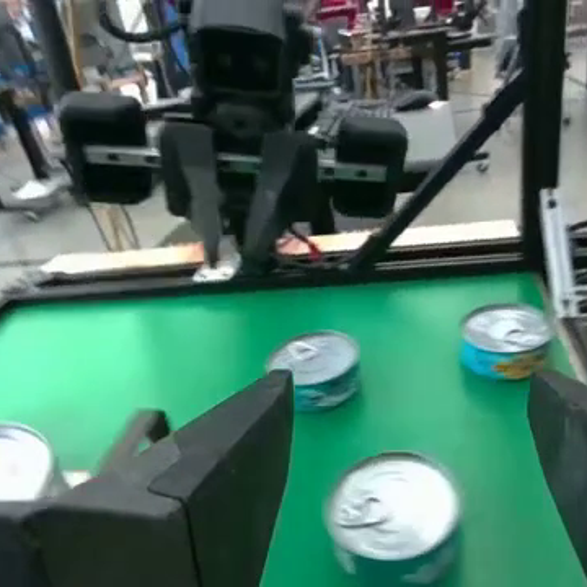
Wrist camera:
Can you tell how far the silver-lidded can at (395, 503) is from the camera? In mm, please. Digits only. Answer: 334
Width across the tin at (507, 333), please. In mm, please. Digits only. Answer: 74
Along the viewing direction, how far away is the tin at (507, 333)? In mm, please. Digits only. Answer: 483
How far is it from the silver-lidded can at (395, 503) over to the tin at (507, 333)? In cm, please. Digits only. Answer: 21.0
